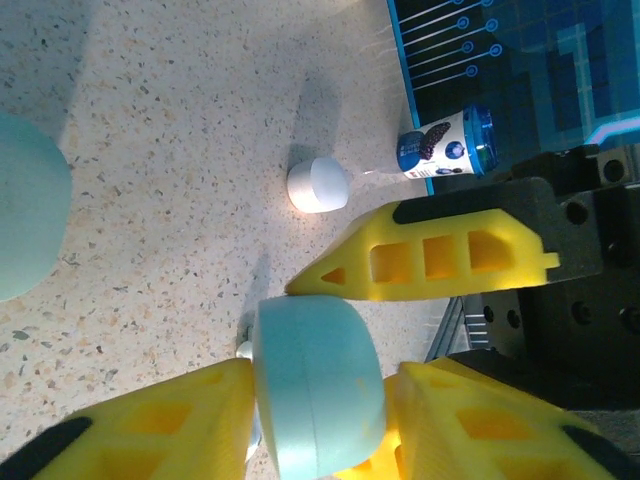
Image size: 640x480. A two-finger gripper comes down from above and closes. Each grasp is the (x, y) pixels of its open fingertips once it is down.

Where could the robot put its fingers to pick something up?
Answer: [[302, 149], [317, 227]]

